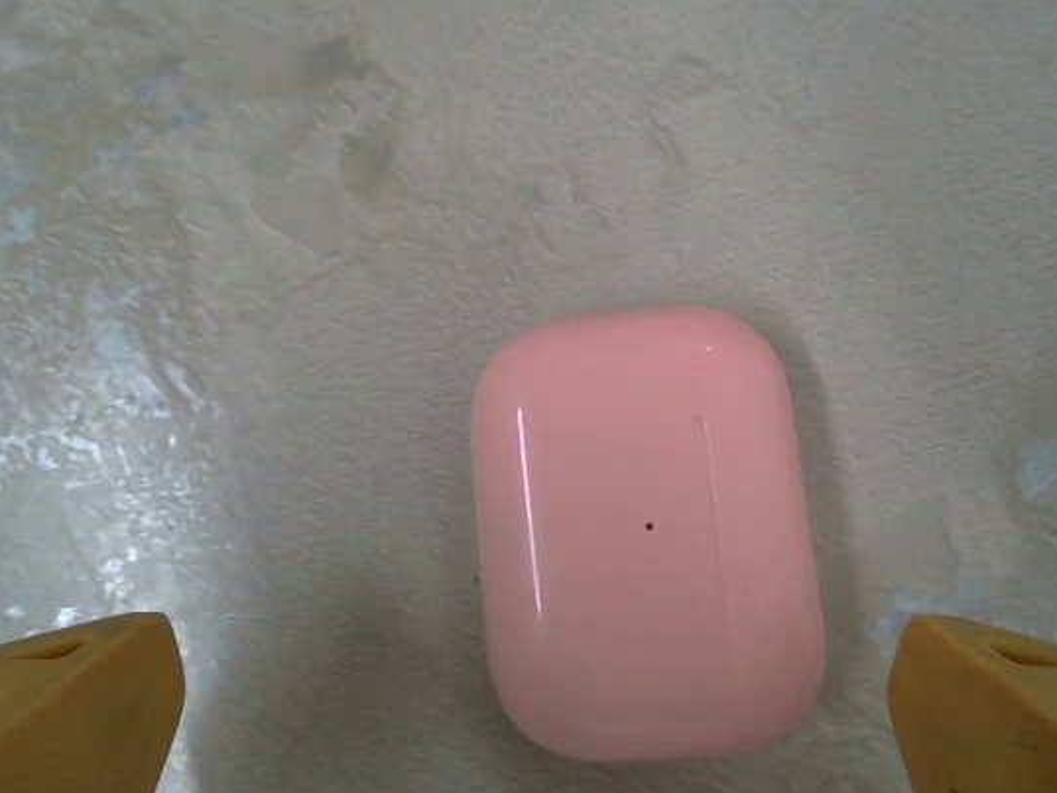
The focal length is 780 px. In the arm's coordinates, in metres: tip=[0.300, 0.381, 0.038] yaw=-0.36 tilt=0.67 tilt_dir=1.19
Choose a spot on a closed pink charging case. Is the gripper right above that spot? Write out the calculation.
Closed pink charging case: at (650, 534)
Going straight down, the gripper lands at: (534, 647)
Offset right in the image ≈ 0.015 m
Offset up in the image ≈ 0.013 m
Image right, in the arm's axes = (cos(yaw), sin(yaw)) = (cos(-0.36), sin(-0.36)) = (0.936, -0.352)
Image up, in the arm's axes = (-sin(yaw), cos(yaw)) = (0.352, 0.936)
Move = offset right × image right + offset up × image up = 0.015 × (0.936, -0.352) + 0.013 × (0.352, 0.936) = (0.019, 0.007) m
New position = tip + move = (0.300, 0.381) + (0.019, 0.007) = (0.319, 0.388) m
Length of the move = √(0.019² + 0.007²) = 0.02025 m
Lined up (within 0.02 m)? 0.02025 ≥ 0.02, so no
